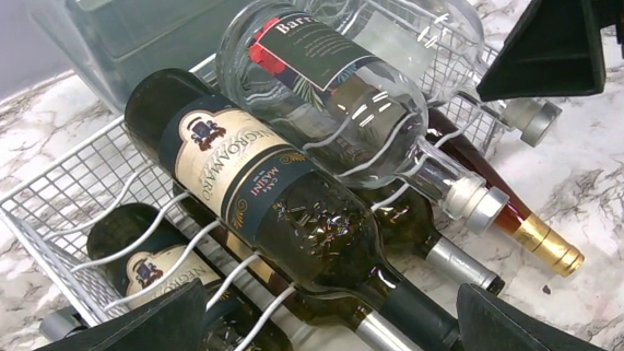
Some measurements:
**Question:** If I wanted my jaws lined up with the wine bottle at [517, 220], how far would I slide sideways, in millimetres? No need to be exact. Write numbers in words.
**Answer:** right by one hundred sixty-five millimetres

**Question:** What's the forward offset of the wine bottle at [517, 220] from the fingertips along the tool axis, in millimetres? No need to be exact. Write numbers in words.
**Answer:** one hundred ninety-two millimetres

